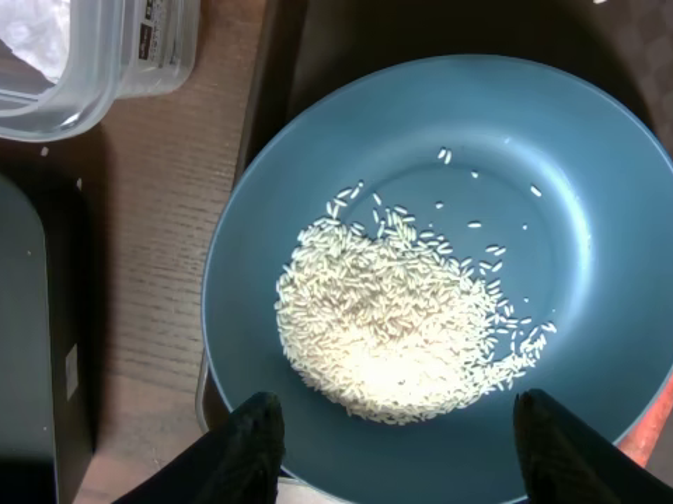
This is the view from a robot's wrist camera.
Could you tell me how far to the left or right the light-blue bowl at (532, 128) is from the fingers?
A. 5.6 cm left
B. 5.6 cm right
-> B.
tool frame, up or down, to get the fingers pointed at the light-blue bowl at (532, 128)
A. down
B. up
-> B.
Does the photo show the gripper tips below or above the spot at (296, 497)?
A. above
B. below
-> A.
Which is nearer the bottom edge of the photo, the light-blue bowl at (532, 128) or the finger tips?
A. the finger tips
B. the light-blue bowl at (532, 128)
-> A.
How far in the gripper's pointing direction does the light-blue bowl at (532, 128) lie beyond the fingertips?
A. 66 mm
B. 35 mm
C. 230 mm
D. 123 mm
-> D.
